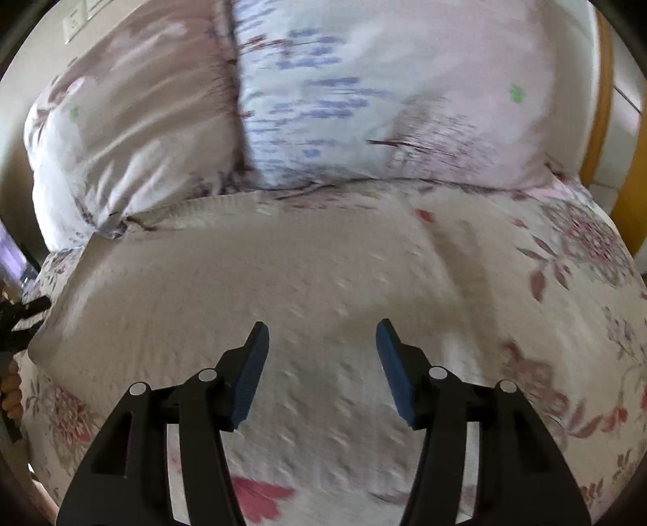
what depth is the surface at (160, 281) at
Use metres.
Answer: 0.21
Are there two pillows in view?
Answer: Yes, two pillows.
Could you check which is nearer to the camera, the surface at (436, 331) or the surface at (296, 108)?
Answer: surface at (436, 331)
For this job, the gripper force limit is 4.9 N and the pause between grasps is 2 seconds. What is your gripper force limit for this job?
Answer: The gripper force limit is 4.9 N.
From where this photo was taken, how far away is the point @ (263, 283), in metres?
Answer: 0.19
How far is the surface at (275, 161) from where the picture was taken, in metres?
Answer: 0.25
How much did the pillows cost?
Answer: I can't tell from the photo.
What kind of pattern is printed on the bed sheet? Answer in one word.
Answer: Floral
